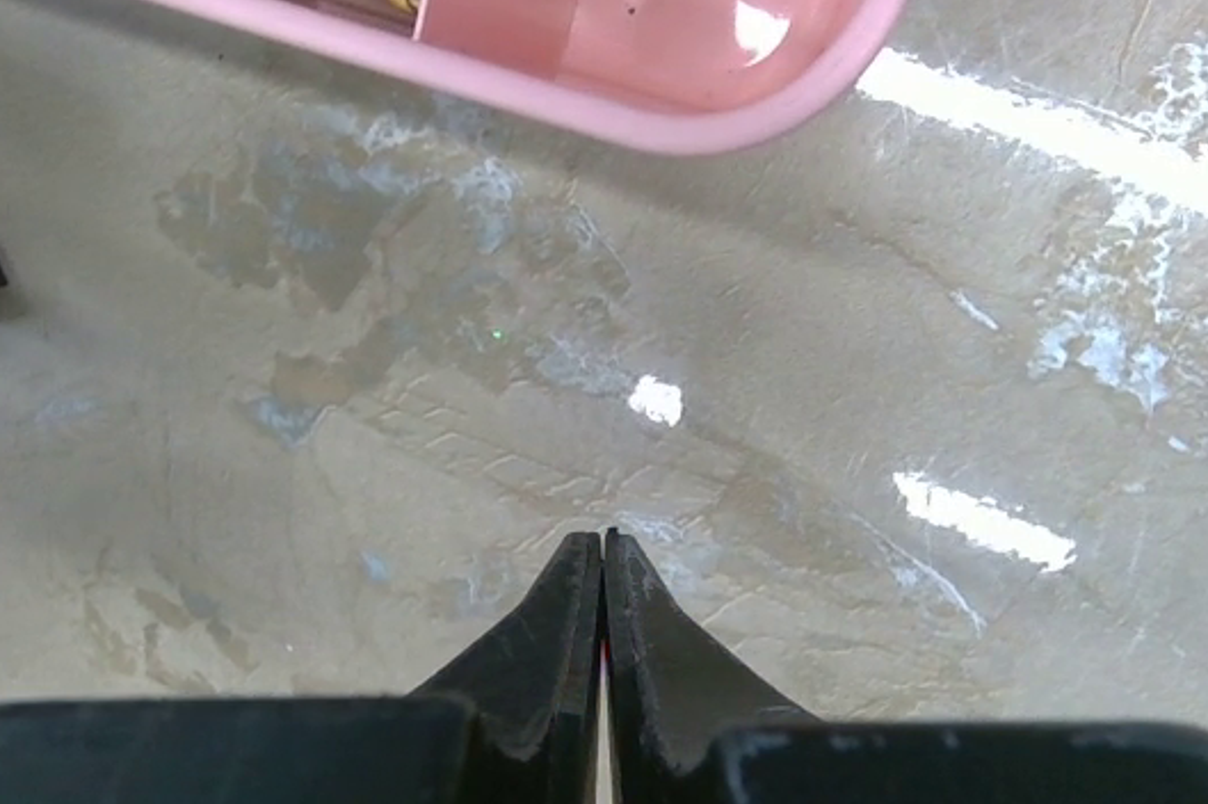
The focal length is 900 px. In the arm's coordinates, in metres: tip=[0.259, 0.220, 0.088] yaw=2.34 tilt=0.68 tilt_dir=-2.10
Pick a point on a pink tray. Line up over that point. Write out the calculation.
Pink tray: at (661, 17)
Where the gripper would land: (669, 451)
Error right in the image: about -0.002 m
Error up in the image: about 0.097 m
Image right, in the arm's axes = (cos(yaw), sin(yaw)) = (cos(2.34), sin(2.34)) = (-0.696, 0.718)
Image up, in the arm's axes = (-sin(yaw), cos(yaw)) = (-0.718, -0.696)
Move = error right * image right + error up * image up = -0.002 * (-0.696, 0.718) + 0.097 * (-0.718, -0.696) = (-0.068, -0.069) m
New position = tip + move = (0.259, 0.220) + (-0.068, -0.069) = (0.191, 0.151) m
Length of the move = sqrt((-0.068)^2 + (-0.069)^2) = 0.097 m
Lined up already (within 0.02 m)? 0.097 >= 0.02, so no
